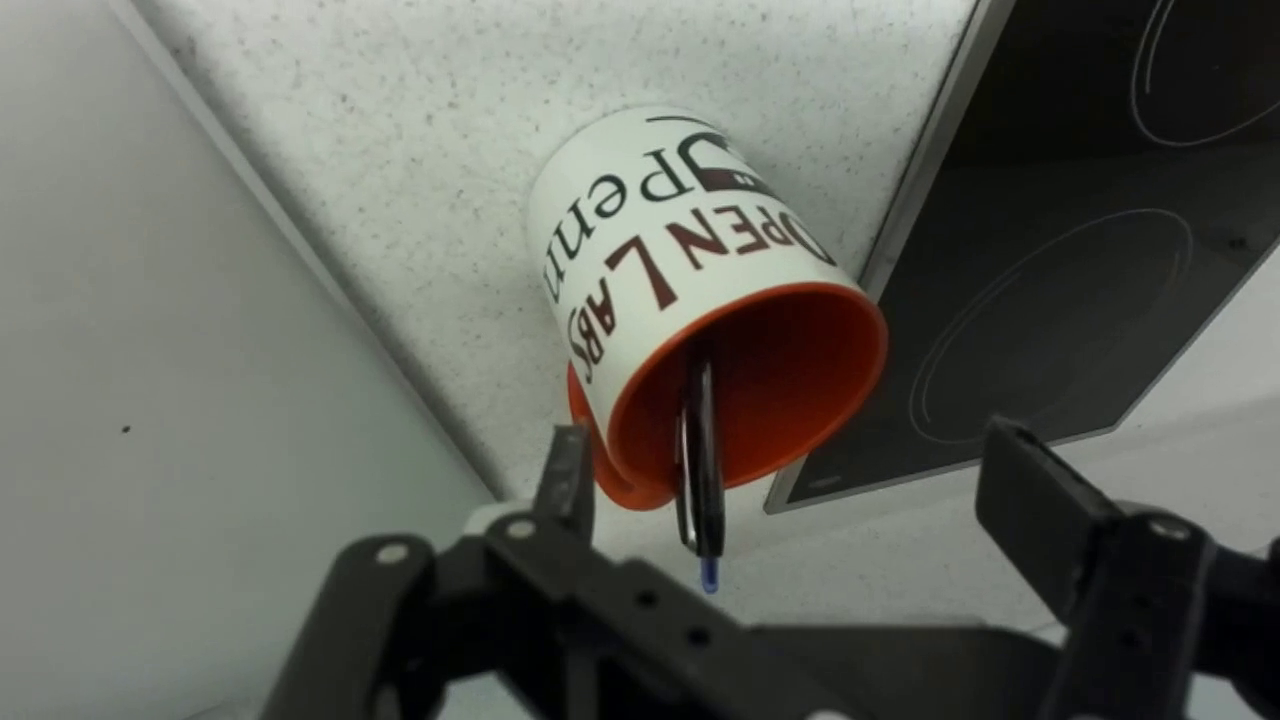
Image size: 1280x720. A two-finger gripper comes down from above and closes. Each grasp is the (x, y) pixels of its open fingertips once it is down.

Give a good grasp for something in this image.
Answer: [[551, 365], [836, 211]]

